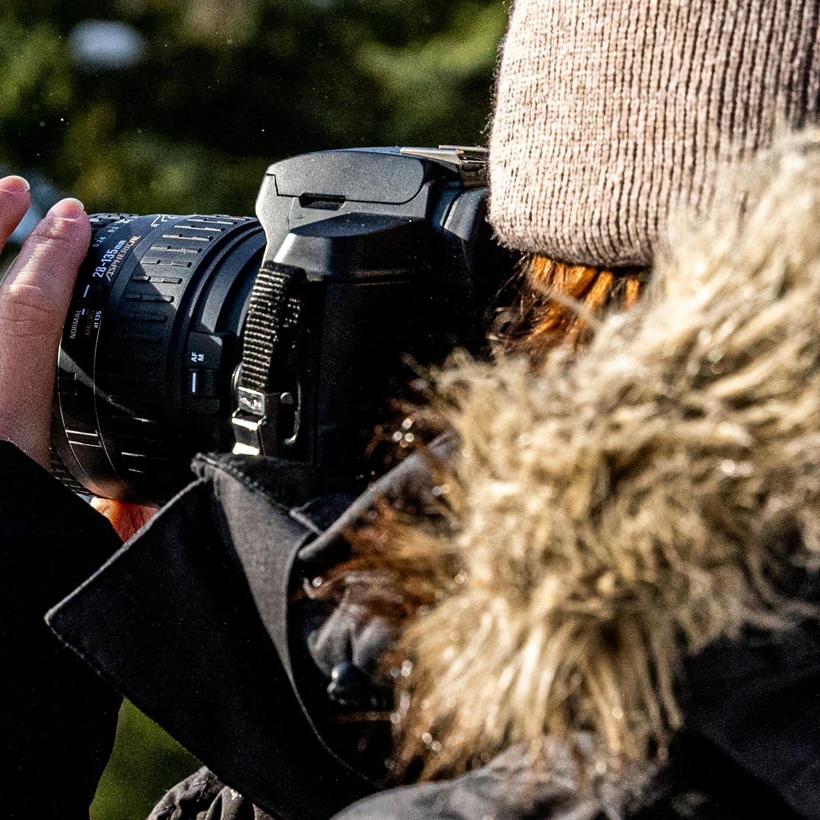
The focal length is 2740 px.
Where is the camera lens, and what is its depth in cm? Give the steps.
Location: (151, 351)
Edges: (106, 496), (193, 214)
Size in pixels = √((193 - 106)² + (496 - 214)²) = 295 px
Actual size ≈ 8.7 cm
Depth = focal length × actual size / size in pixels = 2740 × 8.7 / 295 = 80.8 cm
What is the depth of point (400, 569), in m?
0.62
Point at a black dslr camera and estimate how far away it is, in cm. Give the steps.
Location: (272, 317)
Edges: (53, 429), (487, 196)
Size in pixels = √((487 - 53)² + (429 - 196)²) = 493 px
Actual size ≈ 14.1 cm
Depth = focal length × actual size / size in pixels = 2740 × 14.1 / 493 = 78.4 cm
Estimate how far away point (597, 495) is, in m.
0.58
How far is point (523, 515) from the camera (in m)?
0.59
